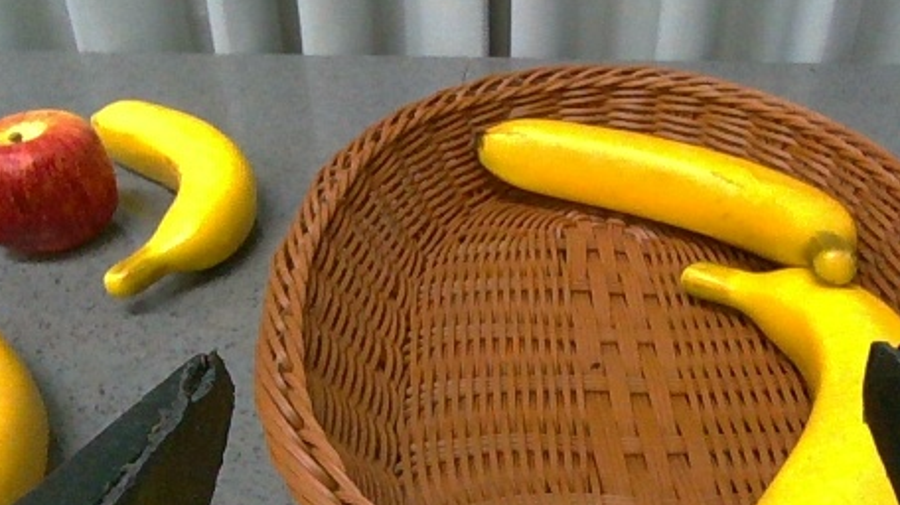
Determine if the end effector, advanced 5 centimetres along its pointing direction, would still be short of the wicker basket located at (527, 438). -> Yes
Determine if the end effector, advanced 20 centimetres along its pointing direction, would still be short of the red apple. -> Yes
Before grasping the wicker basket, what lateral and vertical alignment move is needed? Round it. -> 1 centimetre to the right / 14 centimetres down
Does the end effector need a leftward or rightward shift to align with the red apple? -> Left
